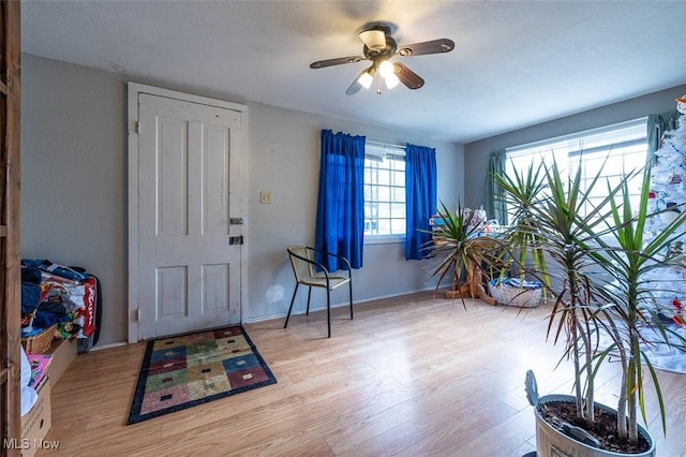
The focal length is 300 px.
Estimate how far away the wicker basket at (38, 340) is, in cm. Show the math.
Opposite edges: (22, 345), (57, 330)
Actual size ≈ 22.2 cm
Size in pixels = √((57 - 22)² + (345 - 330)²) = 38 px
Depth = focal length × actual size / size in pixels = 300 × 22.2 / 38 = 175.3 cm
